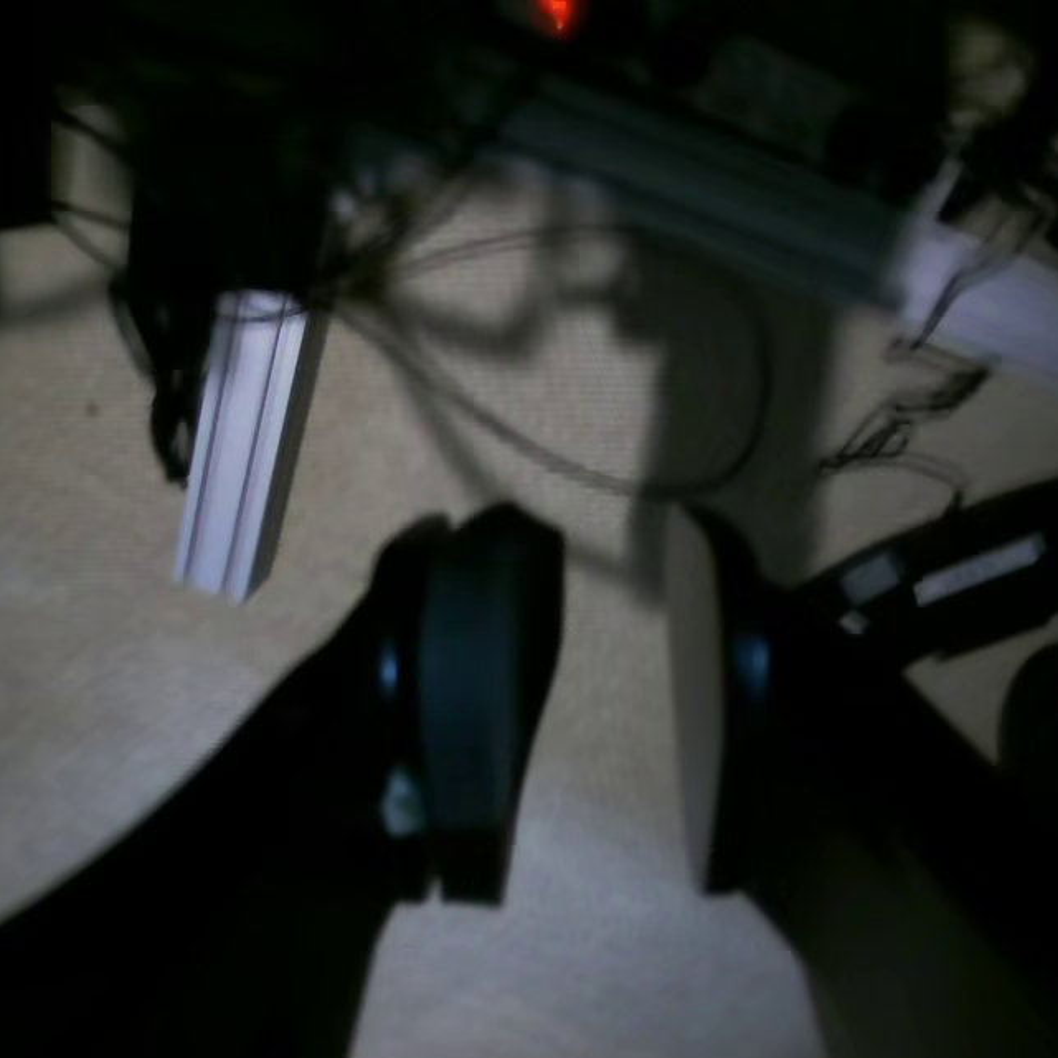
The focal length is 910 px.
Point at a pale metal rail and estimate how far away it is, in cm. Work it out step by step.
Pixel: (241, 436)
Endpoints: (194, 432), (297, 455)
Size in pixels = √((297 − 194)² + (455 − 432)²) = 106 px
Actual size ≈ 6.1 cm
Distance from the camera = focal length × actual size ÷ size in pixels = 910 × 6.1 ÷ 106 = 52.4 cm
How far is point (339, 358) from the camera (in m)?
0.511
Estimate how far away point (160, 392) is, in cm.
52.6
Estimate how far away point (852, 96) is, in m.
0.425
